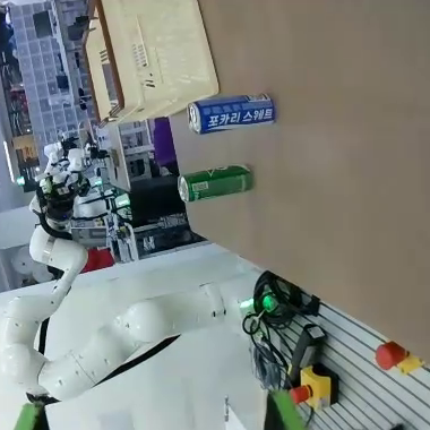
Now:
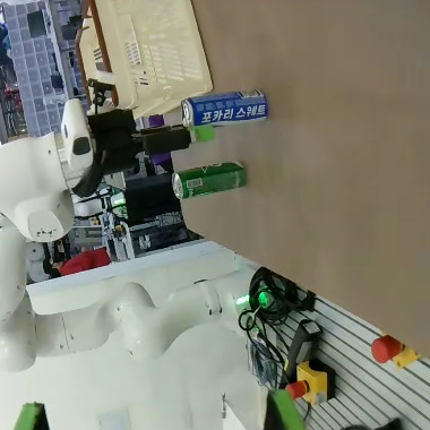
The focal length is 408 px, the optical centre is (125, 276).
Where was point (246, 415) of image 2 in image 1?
[248, 418]
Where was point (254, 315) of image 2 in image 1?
[258, 318]
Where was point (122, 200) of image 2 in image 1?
[127, 201]
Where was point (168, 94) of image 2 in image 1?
[174, 97]
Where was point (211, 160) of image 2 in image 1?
[217, 163]
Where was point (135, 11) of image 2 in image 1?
[141, 13]
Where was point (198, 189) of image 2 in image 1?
[204, 192]
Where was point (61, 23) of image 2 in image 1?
[67, 23]
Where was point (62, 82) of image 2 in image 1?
[68, 82]
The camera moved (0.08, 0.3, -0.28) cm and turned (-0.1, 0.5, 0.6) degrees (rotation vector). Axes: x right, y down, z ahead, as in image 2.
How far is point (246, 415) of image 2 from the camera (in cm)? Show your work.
Same point in image 1: (248, 418)
Lens distortion: too large to triangulate
Depth: about 116.2 cm
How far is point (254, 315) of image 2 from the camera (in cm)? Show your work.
Same point in image 1: (258, 318)
Lens distortion: too large to triangulate
Depth: about 97.8 cm
